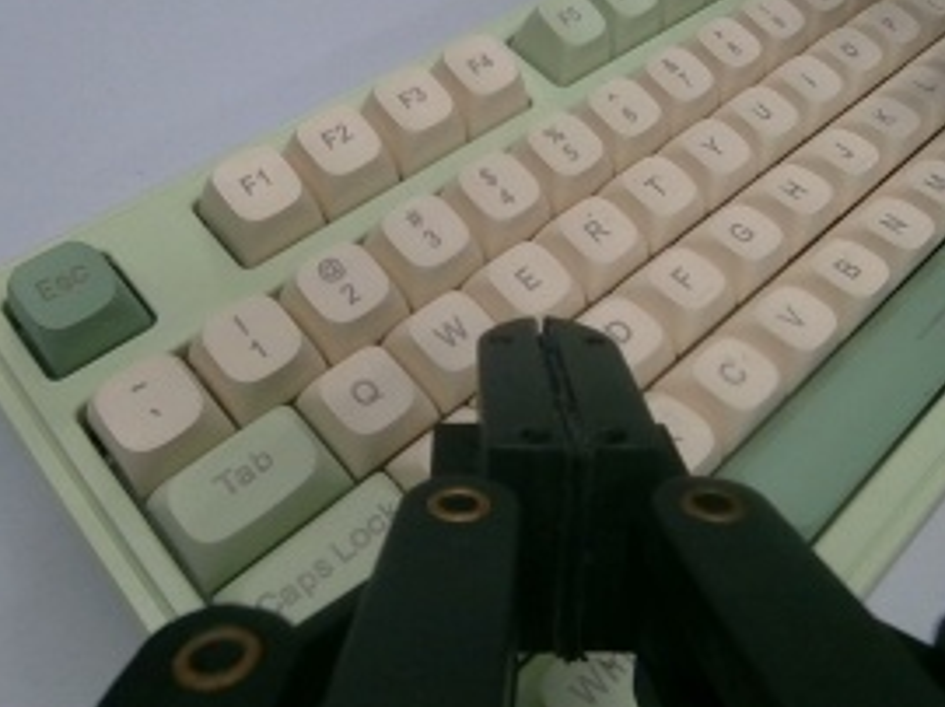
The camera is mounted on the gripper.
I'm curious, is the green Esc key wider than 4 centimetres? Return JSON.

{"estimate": false}

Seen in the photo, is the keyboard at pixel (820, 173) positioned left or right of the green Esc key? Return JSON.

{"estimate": "right"}

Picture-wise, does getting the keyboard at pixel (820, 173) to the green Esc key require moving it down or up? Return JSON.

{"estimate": "down"}

